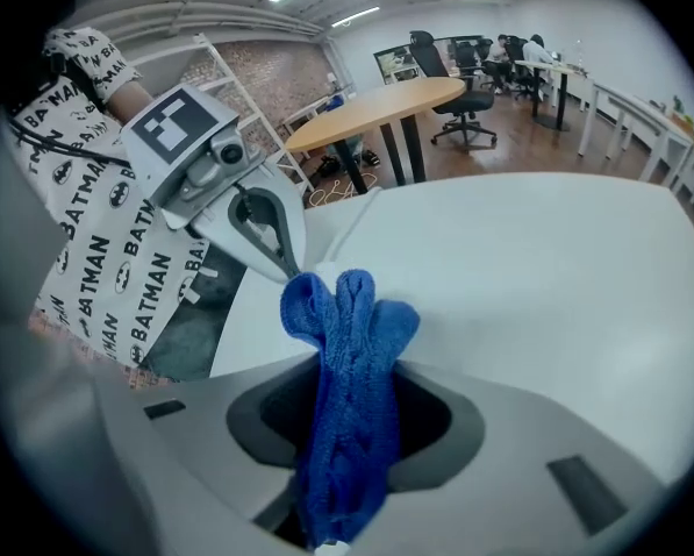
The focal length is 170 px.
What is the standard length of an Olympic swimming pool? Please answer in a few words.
50 metres.
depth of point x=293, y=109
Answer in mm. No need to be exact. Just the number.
1992
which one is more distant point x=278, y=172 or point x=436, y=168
point x=436, y=168
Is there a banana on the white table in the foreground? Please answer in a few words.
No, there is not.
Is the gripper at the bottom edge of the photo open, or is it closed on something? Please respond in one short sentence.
The gripper is closed on a folded piece of blue fabric.
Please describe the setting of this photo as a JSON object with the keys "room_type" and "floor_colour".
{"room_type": "office", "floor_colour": "brown"}
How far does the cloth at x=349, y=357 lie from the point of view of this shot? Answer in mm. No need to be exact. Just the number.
86
